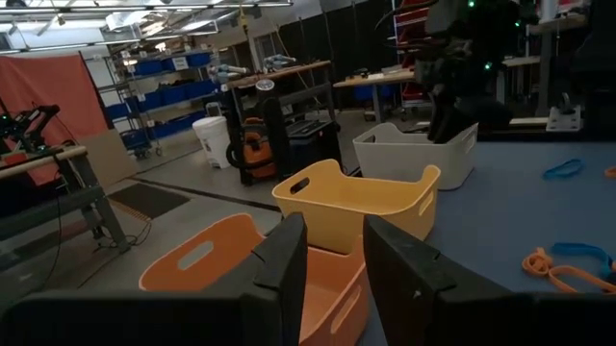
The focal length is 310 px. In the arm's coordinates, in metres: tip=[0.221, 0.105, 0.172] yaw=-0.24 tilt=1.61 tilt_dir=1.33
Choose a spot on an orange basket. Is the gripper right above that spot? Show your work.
Orange basket: pixel (334, 315)
Going straight down, the gripper lands: below the image
Gap right in the image ≈ -0.012 m
Gap up in the image ≈ 0.082 m
Image right, in the arm's axes = (cos(yaw), sin(yaw)) = (cos(-0.24), sin(-0.24)) = (0.971, -0.238)
Image up, in the arm's axes = (-sin(yaw), cos(yaw)) = (0.238, 0.971)
Move = gap right × image right + gap up × image up = -0.012 × (0.971, -0.238) + 0.082 × (0.238, 0.971) = (0.008, 0.082) m
Target = tip + move = (0.221, 0.105) + (0.008, 0.082) = (0.229, 0.187) m
Distance to move = √(0.008² + 0.082²) = 0.082 m
Lined up (within 0.02 m)? 0.082 ≥ 0.02, so no
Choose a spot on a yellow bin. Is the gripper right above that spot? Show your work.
Yellow bin: pixel (330, 217)
Going straight down, the gripper lands: below the image
Gap right in the image ≈ -0.005 m
Gap up in the image ≈ 0.236 m
Image right, in the arm's axes = (cos(yaw), sin(yaw)) = (cos(-0.24), sin(-0.24)) = (0.971, -0.238)
Image up, in the arm's axes = (-sin(yaw), cos(yaw)) = (0.238, 0.971)
Move = gap right × image right + gap up × image up = -0.005 × (0.971, -0.238) + 0.236 × (0.238, 0.971) = (0.051, 0.230) m
Target = tip + move = (0.221, 0.105) + (0.051, 0.230) = (0.272, 0.335) m
Distance to move = √(0.051² + 0.230²) = 0.236 m
Lined up (within 0.02 m)? 0.236 ≥ 0.02, so no
